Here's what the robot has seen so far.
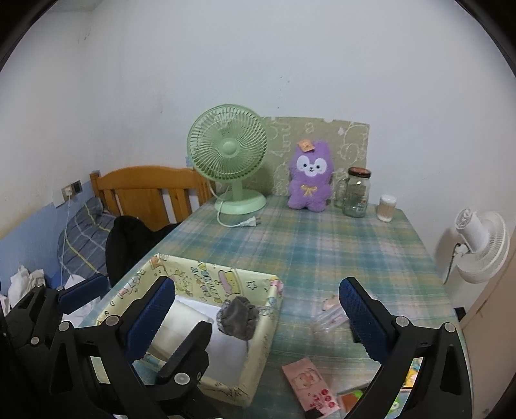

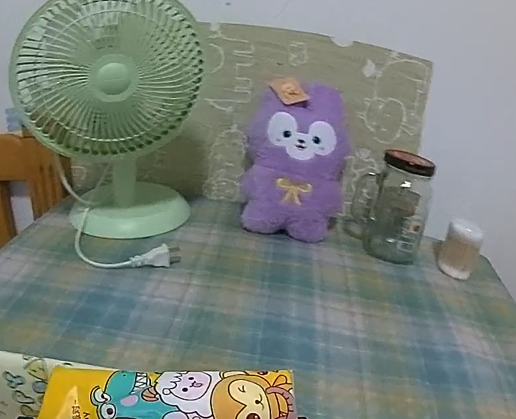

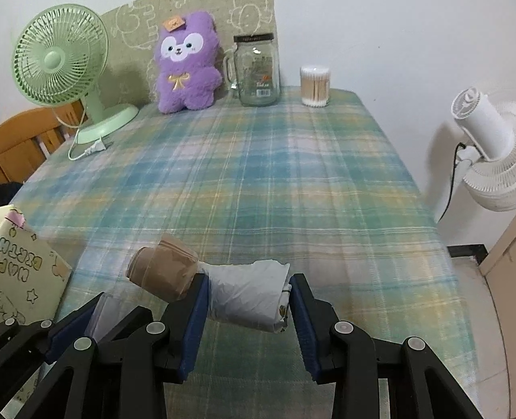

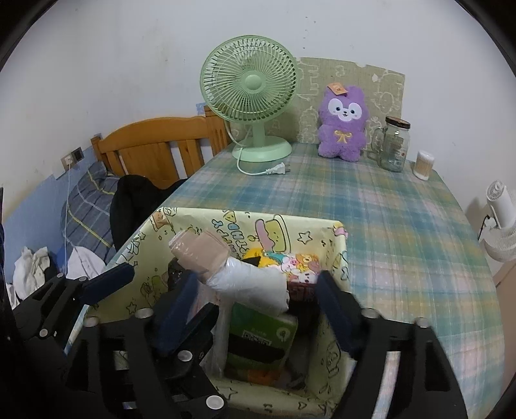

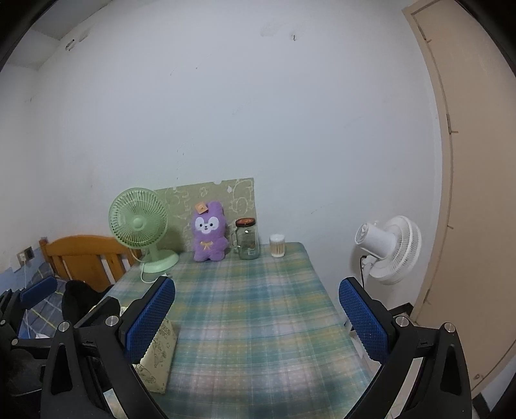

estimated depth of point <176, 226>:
80.0 centimeters
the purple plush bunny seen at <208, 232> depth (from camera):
71.1 centimeters
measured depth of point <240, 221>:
71.0 centimeters
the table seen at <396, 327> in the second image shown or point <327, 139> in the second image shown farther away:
point <327, 139> in the second image shown
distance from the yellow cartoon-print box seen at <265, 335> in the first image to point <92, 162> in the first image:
143.8 centimeters
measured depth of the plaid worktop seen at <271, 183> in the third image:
27.0 centimeters
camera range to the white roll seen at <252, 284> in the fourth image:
13.3 centimeters
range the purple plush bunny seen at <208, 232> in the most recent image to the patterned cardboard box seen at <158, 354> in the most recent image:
48.9 centimeters
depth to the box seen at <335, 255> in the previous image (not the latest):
14.9 centimeters
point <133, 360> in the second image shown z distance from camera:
30.8 centimeters
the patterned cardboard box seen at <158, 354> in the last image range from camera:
26.4 centimeters
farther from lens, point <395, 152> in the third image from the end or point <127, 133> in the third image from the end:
point <127, 133> in the third image from the end
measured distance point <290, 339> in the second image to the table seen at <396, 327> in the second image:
12.7 centimeters
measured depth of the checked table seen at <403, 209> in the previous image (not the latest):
31.7 centimeters
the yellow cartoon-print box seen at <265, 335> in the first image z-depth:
17.4 centimeters
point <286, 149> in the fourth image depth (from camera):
52.6 centimeters
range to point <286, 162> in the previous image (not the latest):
48.9 centimeters
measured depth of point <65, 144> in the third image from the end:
46.6 centimeters
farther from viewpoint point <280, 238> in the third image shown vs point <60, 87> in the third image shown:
point <60, 87> in the third image shown
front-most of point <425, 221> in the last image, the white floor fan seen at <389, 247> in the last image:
the white floor fan seen at <389, 247> in the last image
